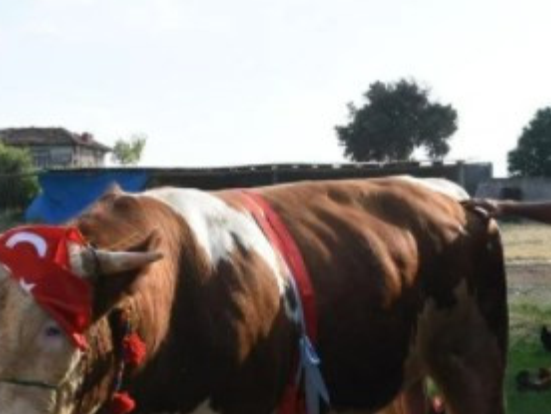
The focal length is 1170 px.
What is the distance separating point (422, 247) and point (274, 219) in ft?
2.76

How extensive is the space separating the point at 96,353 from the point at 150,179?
11.2 meters

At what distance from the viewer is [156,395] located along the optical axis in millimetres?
4138

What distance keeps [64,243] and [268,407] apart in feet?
4.29

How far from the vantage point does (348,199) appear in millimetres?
5474

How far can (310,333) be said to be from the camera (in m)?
4.71

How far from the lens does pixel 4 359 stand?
342 cm

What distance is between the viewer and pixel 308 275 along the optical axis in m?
4.84

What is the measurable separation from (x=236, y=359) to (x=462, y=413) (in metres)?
1.62

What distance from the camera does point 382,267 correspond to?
16.8ft

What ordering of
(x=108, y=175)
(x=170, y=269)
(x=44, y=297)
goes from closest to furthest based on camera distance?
(x=44, y=297), (x=170, y=269), (x=108, y=175)

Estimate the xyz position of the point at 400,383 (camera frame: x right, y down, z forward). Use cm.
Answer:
(57, 80, 528)

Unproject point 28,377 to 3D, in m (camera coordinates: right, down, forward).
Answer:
(-0.73, 0.50, 3.43)

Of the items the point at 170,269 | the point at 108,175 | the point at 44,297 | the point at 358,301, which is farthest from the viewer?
the point at 108,175

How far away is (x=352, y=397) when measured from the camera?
5.03 m

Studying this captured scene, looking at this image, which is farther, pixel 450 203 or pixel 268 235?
pixel 450 203

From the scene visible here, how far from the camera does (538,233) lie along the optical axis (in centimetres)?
4546

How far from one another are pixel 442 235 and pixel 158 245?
75.7 inches

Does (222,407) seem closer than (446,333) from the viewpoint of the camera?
Yes

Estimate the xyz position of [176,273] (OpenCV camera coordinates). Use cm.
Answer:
(-36, 24, 425)

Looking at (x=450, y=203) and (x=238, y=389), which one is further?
(x=450, y=203)

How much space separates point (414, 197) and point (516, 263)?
84.0 feet

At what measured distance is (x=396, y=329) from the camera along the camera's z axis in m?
5.13
